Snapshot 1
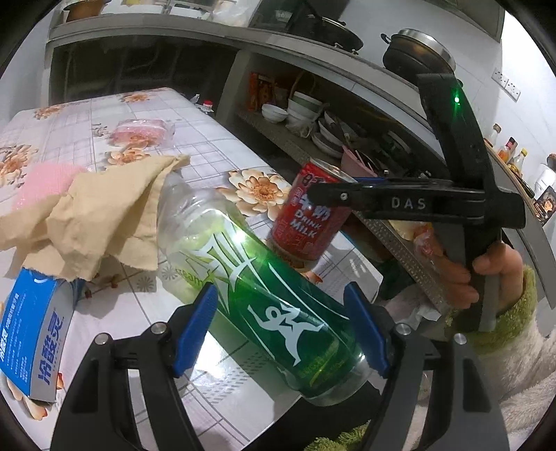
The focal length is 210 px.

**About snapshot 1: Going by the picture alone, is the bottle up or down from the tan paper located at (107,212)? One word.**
down

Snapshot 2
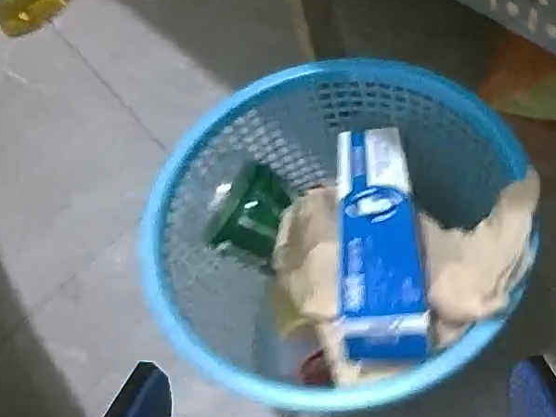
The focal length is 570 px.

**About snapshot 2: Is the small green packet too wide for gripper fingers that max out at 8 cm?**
no

